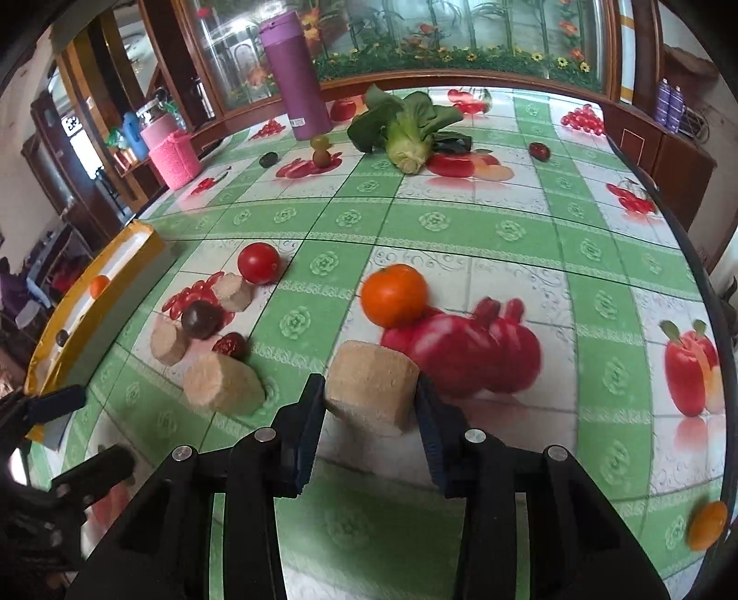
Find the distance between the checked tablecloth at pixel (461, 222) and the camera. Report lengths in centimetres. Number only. 19.8
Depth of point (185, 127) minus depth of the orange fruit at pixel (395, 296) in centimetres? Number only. 100.3
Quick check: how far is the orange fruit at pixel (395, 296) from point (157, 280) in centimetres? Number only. 25.4
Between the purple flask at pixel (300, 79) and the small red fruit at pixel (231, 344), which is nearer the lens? small red fruit
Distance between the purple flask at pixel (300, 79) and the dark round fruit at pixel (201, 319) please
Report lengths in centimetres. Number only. 36.3
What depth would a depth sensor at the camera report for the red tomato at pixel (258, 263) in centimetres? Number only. 17.8
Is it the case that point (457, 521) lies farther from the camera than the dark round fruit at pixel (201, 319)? no
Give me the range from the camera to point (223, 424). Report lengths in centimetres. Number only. 13.9
